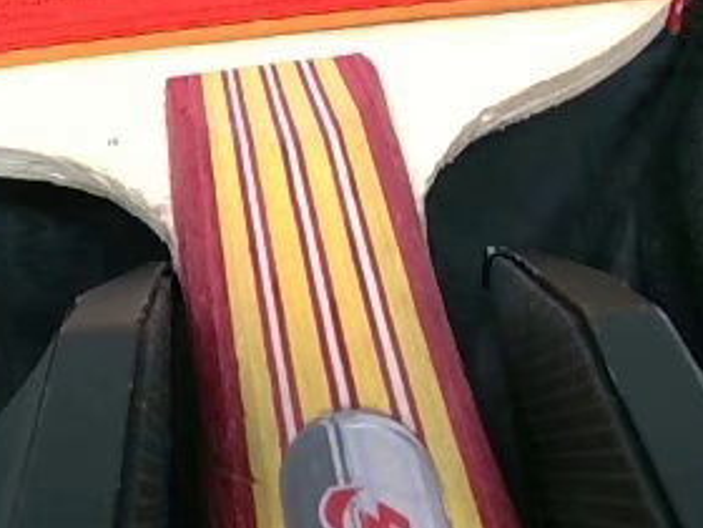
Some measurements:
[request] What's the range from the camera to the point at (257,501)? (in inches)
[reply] Depth: 3.0 in.
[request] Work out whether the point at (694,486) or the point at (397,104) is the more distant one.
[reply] The point at (397,104), by depth.
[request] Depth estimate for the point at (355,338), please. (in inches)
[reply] Estimated at 3.4 in.
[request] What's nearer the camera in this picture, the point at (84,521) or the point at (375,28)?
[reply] It looks like the point at (84,521) is nearer.
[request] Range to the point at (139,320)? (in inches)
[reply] Estimated at 3.1 in.
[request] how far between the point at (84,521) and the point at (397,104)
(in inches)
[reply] Looks like 2.6 in.
